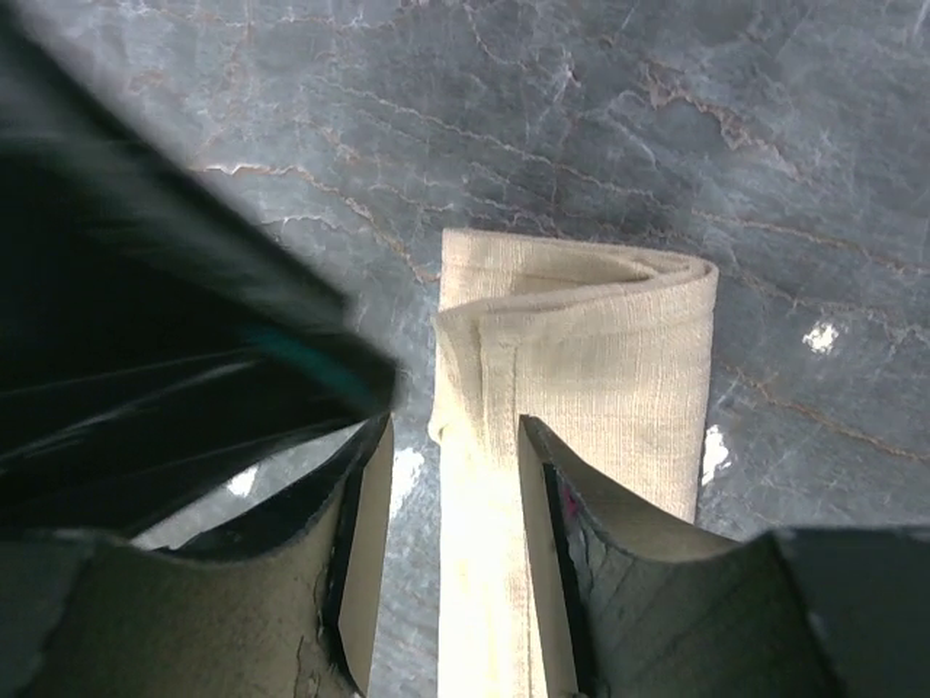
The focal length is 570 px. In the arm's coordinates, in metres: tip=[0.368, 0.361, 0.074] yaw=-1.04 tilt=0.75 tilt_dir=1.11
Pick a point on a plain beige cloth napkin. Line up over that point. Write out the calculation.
Plain beige cloth napkin: at (576, 335)
Spot straight below the gripper: (497, 397)
Error right in the image ≈ 0.023 m
Error up in the image ≈ 0.021 m
Image right, in the arm's axes = (cos(yaw), sin(yaw)) = (cos(-1.04), sin(-1.04)) = (0.506, -0.862)
Image up, in the arm's axes = (-sin(yaw), cos(yaw)) = (0.862, 0.506)
Move = error right × image right + error up × image up = 0.023 × (0.506, -0.862) + 0.021 × (0.862, 0.506) = (0.030, -0.009) m
Goal = tip + move = (0.368, 0.361) + (0.030, -0.009) = (0.398, 0.352) m
Distance to move = √(0.030² + (-0.009)²) = 0.031 m
Lined up before moving (within 0.02 m)? 0.031 ≥ 0.02, so no
